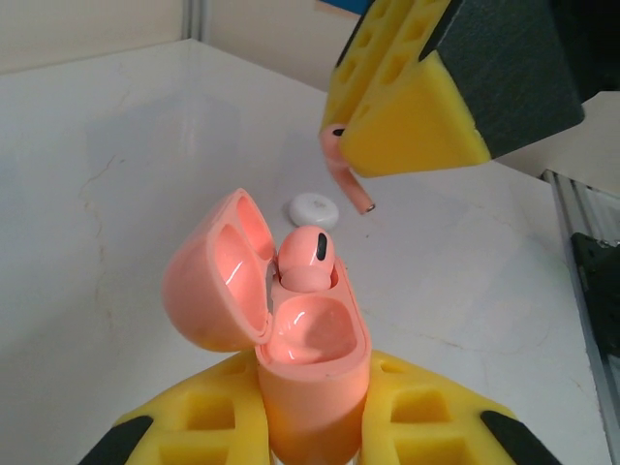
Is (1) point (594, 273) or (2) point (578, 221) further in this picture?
(2) point (578, 221)

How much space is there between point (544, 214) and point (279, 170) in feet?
1.233

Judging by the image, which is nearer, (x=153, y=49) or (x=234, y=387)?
(x=234, y=387)

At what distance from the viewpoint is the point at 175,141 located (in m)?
0.438

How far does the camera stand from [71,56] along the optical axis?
561 millimetres

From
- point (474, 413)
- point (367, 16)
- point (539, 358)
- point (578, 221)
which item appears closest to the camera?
point (474, 413)

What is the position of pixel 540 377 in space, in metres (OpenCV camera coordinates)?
(0.184, 0.118, 0.304)

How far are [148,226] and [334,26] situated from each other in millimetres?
538

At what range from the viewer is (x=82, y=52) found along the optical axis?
577 mm

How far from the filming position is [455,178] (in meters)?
0.544

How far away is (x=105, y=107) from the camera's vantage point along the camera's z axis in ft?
1.507

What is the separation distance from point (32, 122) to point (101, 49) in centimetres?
27.5

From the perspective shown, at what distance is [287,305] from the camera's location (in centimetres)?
8.1

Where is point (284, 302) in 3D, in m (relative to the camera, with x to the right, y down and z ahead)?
(-0.006, 0.015, 0.082)

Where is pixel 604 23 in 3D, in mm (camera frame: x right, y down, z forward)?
(81, -57, 105)

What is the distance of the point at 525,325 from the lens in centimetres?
34.5

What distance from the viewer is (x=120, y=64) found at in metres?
0.563

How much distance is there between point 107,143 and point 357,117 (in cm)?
37.3

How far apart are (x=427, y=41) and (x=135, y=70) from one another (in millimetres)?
580

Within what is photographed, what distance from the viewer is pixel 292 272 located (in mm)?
90

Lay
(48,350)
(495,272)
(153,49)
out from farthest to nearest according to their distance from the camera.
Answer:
1. (153,49)
2. (495,272)
3. (48,350)

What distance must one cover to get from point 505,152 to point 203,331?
0.306 ft

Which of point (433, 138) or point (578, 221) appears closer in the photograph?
point (433, 138)
